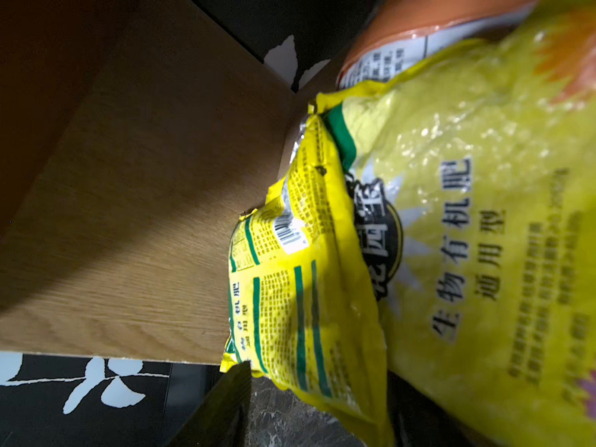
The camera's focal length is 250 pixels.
Prompt: Along the camera's optical axis, how much farther is pixel (250, 264) than pixel (433, 108)?
A: 0.041m B: 0.067m
Response: B

Prompt: Which sits closer to the camera, pixel (365, 371) or pixel (110, 83), in this frame?
A: pixel (110, 83) B: pixel (365, 371)
Response: B

Prompt: What depth does the camera see pixel (78, 88) at?
A: 0.242m B: 0.165m
Response: B

Prompt: how far is pixel (97, 133) from pixel (78, 88) in real life
A: 0.027m B: 0.089m C: 0.049m
Response: A

Prompt: Estimate how far from the lens pixel (97, 133) is.
A: 0.165m B: 0.113m
Response: A

Prompt: depth from camera for pixel (325, 56)
A: 0.164m B: 0.102m C: 0.264m
Response: C

Prompt: Work out how far pixel (365, 371) is from pixel (433, 108).
A: 0.073m B: 0.018m C: 0.148m D: 0.036m
Response: A

Prompt: What's the straight distance from pixel (250, 264) over to pixel (110, 83)?
A: 0.235m B: 0.150m C: 0.096m D: 0.367m
Response: B

